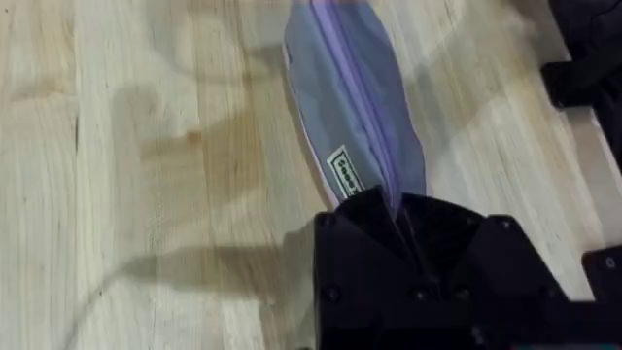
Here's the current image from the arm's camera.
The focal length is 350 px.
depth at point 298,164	0.29 meters
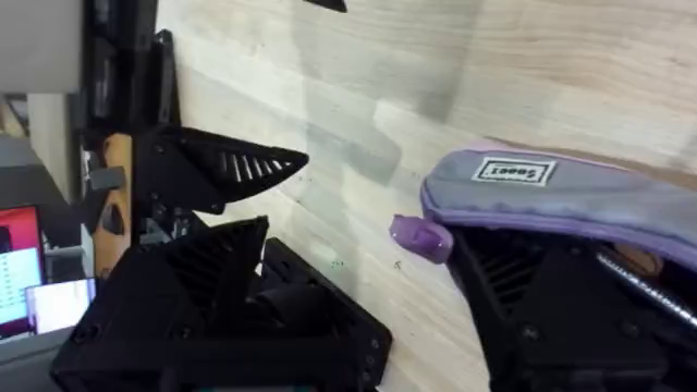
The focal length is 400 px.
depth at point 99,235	1.61 meters
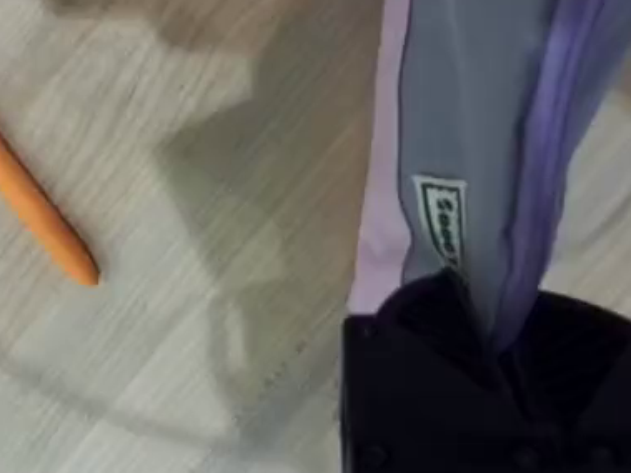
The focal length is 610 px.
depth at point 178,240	0.24 meters
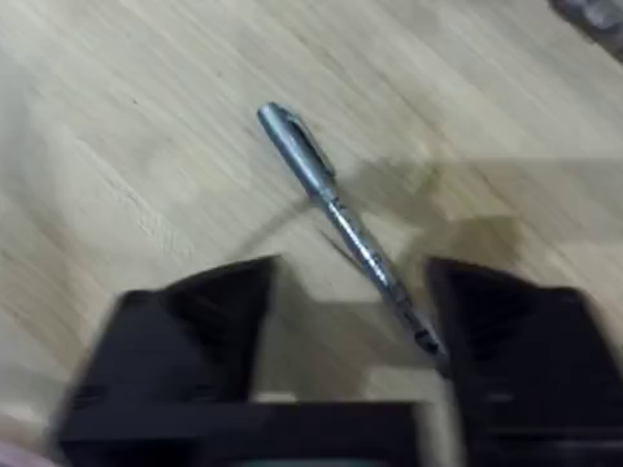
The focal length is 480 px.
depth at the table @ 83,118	0.23 meters
